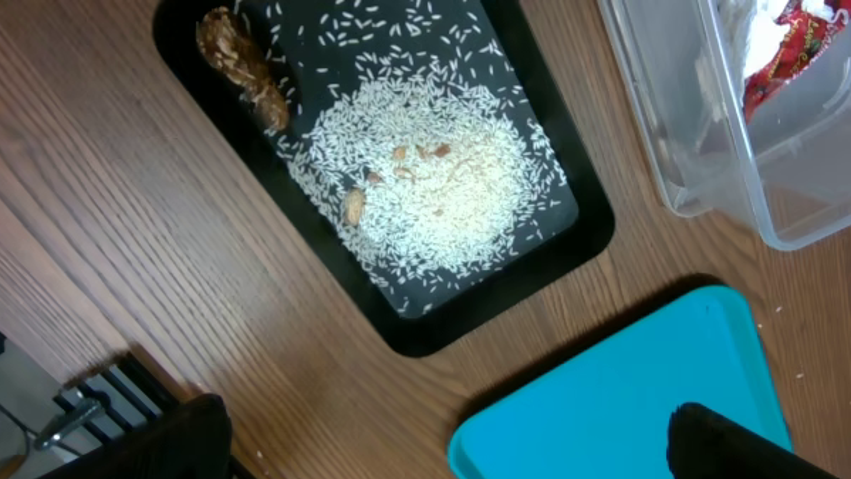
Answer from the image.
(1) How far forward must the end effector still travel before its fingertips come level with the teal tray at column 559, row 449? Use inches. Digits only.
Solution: 9.9
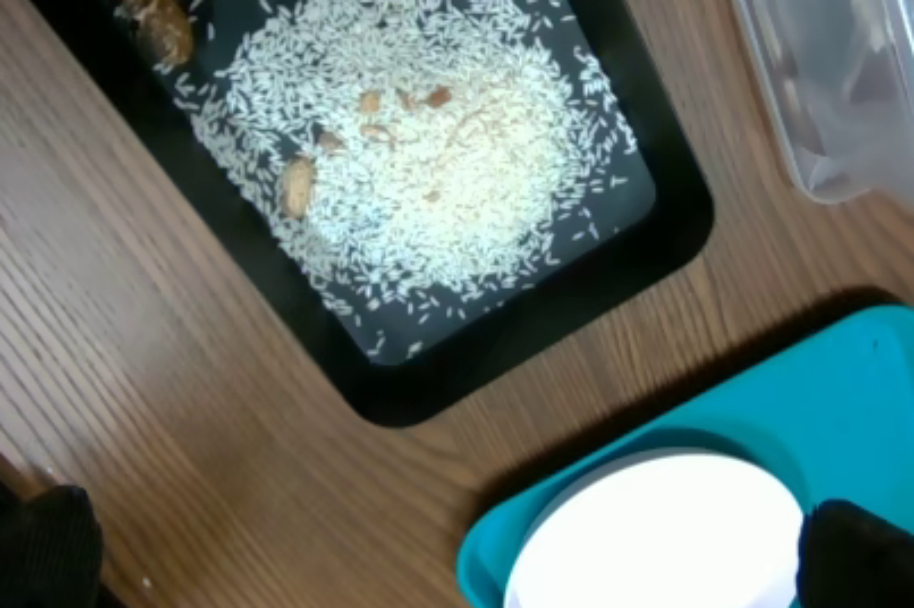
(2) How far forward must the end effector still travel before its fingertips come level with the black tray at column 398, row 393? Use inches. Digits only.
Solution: 9.0
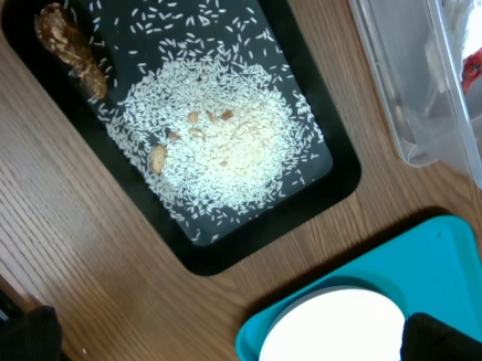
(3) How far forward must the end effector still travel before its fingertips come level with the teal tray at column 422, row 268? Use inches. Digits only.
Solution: 11.1
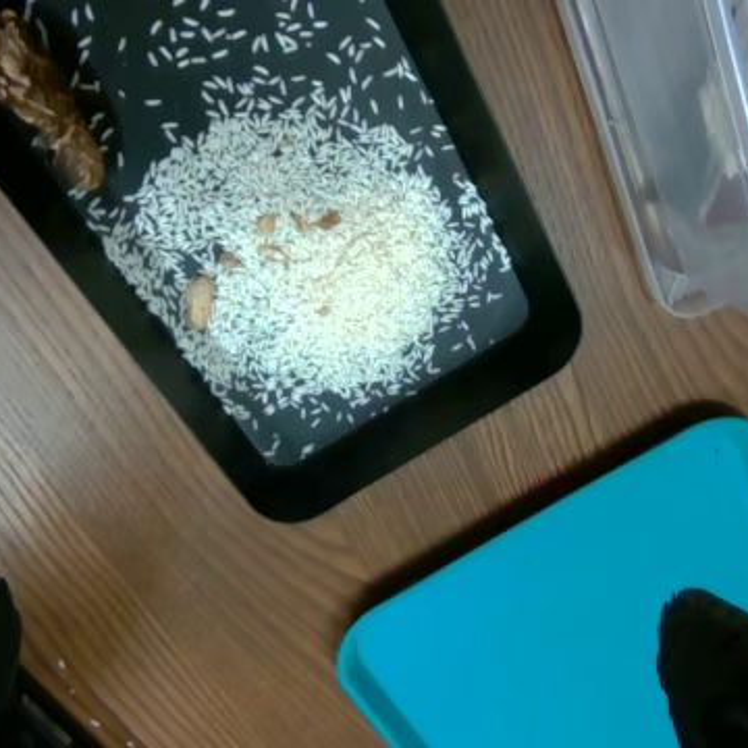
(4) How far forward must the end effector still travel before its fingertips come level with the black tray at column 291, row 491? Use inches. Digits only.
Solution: 9.0
